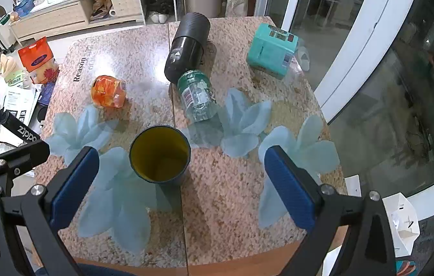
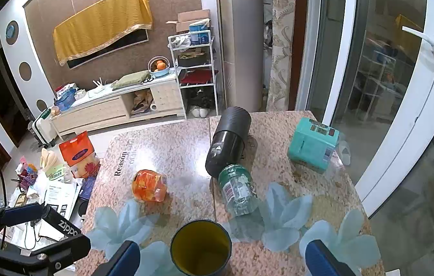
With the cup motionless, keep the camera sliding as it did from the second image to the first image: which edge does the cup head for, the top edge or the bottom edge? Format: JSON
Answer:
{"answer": "the top edge"}
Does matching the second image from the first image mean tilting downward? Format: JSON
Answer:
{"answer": "no"}
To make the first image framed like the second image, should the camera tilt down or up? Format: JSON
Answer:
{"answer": "up"}
